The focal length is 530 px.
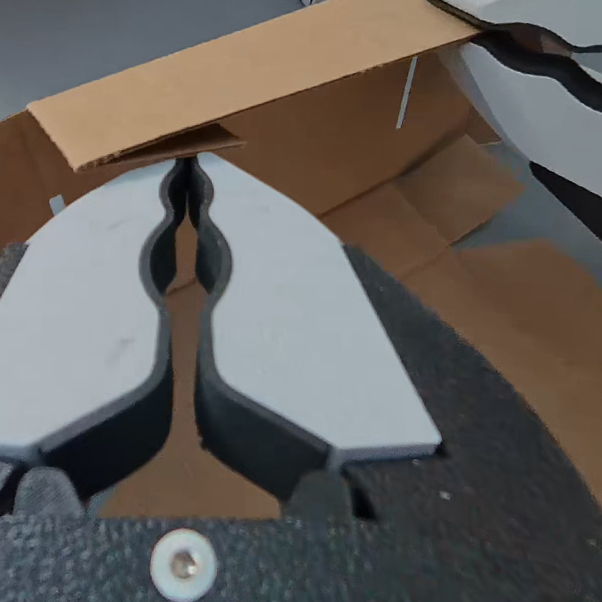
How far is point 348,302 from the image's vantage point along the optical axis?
0.087 m

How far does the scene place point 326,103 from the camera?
18.0 centimetres

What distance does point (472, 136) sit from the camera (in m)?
0.265

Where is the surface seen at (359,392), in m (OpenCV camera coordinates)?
(0.007, 0.011, 0.076)

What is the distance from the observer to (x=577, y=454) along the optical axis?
226mm

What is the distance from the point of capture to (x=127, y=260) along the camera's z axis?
8.7 cm

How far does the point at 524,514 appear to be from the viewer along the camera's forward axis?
0.068 metres

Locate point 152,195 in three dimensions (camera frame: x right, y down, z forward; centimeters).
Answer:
(-3.0, -2.2, 10.1)

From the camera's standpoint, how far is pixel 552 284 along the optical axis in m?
0.253

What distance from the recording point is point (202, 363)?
0.247 ft

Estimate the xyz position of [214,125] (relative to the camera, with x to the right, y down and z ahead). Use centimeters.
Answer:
(-2.2, -4.5, 12.8)

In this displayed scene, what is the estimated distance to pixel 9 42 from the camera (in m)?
0.241
